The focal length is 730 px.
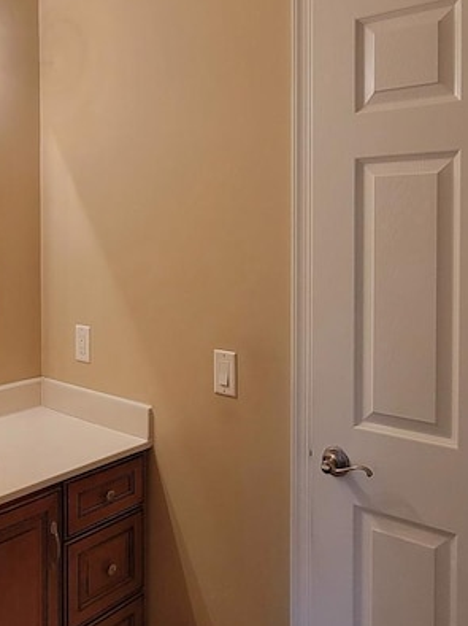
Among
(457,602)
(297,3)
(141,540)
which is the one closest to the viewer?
(457,602)

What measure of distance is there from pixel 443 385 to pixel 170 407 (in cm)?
80

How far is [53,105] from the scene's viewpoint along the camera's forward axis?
236cm

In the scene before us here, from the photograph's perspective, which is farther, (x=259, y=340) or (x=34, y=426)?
(x=34, y=426)

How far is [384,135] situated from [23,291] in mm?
1259

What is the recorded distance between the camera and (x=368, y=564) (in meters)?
1.61

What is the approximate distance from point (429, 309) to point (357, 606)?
2.22 feet

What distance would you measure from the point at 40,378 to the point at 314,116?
1238mm

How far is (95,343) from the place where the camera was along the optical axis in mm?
2227

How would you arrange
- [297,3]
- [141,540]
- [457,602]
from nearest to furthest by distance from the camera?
[457,602]
[297,3]
[141,540]

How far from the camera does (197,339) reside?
6.47 feet

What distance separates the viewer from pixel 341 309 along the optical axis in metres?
1.65

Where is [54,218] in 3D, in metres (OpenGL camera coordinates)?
(-0.58, 0.30, -2.35)

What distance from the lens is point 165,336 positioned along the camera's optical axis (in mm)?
2047

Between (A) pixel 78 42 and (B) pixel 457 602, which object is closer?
(B) pixel 457 602

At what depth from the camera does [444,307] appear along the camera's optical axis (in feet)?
4.98

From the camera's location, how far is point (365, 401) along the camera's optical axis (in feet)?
5.31

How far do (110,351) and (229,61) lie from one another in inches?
33.3

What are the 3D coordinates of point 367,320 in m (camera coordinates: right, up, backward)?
(0.28, -0.02, -1.62)

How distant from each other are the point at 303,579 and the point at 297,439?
34 centimetres

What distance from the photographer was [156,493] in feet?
6.83

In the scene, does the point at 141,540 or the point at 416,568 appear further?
the point at 141,540

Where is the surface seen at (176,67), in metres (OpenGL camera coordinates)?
(-0.16, 0.62, -2.02)
